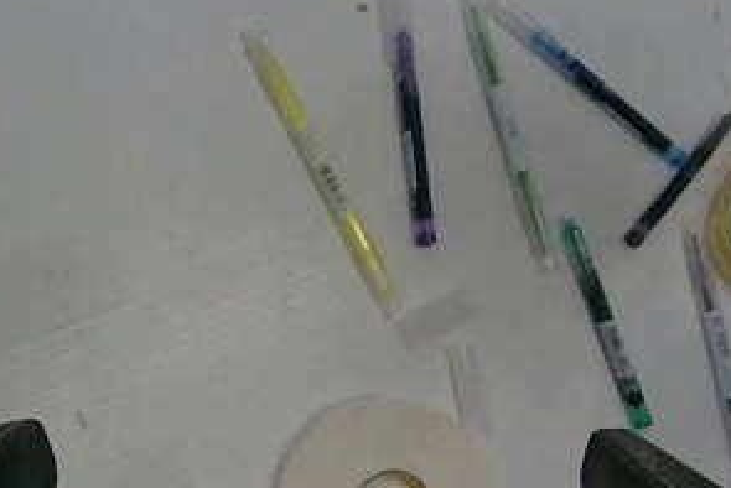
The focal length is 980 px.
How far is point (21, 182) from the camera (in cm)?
42.3
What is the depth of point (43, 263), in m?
0.420
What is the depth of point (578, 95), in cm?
53.7
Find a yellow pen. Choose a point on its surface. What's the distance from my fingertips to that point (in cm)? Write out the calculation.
Where the fingertips would meet: pixel (313, 448), depth ≈ 14.9 cm
Yellow pen: pixel (263, 63), depth ≈ 47.3 cm
Forward = object depth − fingertip depth = 47.3 − 14.9 = 32.4 cm
Right of the fingertips ≈ -3.6 cm
Down from the fingertips ≈ -15.1 cm
Total distance = √(forward² + right² + down²) = √(32.4² + (-3.6)² + (-15.1)²) = 35.9 cm
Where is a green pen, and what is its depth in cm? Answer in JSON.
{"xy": [529, 204], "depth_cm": 51.0}
